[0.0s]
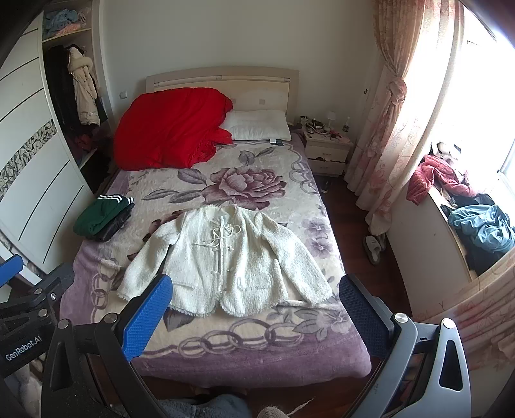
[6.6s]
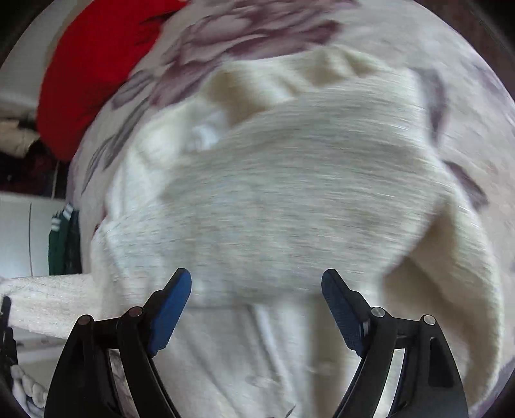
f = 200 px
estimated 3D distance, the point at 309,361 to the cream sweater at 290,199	14 cm
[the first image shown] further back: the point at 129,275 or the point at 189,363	the point at 129,275
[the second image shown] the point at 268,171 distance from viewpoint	15 cm
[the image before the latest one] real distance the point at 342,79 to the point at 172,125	159 cm
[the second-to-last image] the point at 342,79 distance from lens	144 cm
